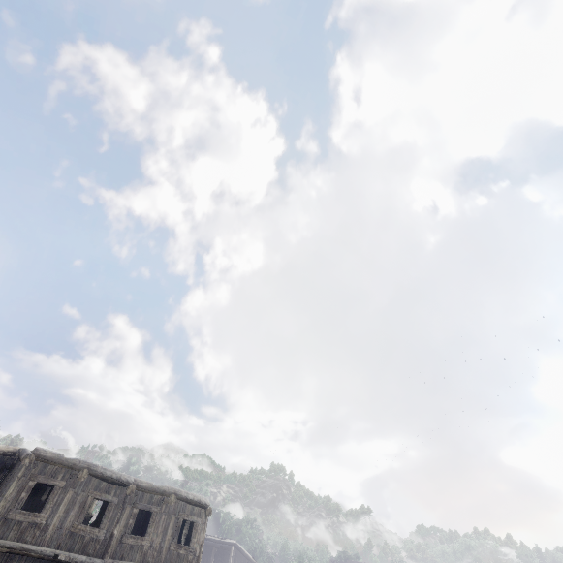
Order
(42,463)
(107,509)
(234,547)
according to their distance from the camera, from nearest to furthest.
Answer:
1. (42,463)
2. (107,509)
3. (234,547)

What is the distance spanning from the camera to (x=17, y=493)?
36.6ft

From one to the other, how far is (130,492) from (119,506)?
598mm

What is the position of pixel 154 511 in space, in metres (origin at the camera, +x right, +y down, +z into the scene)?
(-5.94, 10.76, 14.00)

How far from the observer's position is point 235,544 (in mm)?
41782

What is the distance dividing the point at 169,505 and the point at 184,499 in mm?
821

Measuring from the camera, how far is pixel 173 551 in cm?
1387

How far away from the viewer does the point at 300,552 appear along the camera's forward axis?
52.1m

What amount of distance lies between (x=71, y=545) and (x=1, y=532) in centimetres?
247

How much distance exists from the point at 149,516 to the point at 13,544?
5114 millimetres

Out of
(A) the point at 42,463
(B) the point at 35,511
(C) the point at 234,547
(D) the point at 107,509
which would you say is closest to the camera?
(A) the point at 42,463

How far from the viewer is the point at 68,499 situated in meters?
12.1

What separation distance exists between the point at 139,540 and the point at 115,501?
6.39ft

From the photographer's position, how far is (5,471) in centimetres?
1257

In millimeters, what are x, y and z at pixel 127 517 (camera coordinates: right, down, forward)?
(-6822, 10500, 13230)

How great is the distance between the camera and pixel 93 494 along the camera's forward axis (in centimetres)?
1270

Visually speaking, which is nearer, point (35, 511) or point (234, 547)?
point (35, 511)

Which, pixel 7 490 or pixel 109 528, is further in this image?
pixel 109 528

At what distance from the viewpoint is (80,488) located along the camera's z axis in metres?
12.6

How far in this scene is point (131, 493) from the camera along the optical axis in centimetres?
1371

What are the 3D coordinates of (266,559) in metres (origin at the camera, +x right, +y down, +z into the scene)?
(-2.76, 49.79, 53.99)

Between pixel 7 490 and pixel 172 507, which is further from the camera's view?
pixel 172 507

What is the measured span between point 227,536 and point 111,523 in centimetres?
8195
